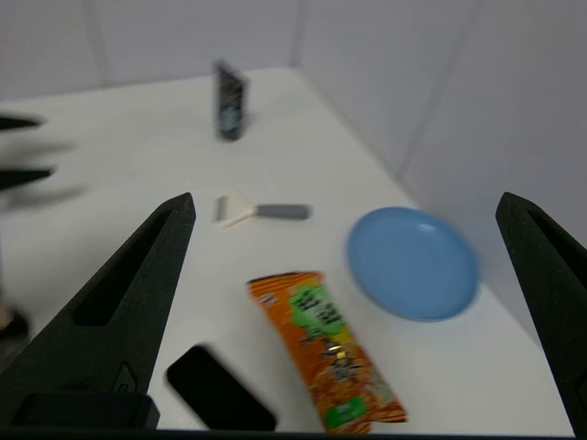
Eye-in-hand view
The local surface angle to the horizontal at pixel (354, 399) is 9°.
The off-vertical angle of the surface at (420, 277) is 88°.
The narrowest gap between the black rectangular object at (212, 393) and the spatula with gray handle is 18.9 cm.
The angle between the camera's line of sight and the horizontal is 48°.
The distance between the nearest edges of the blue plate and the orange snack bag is 6.0 cm.
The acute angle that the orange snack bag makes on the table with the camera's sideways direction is 62°.
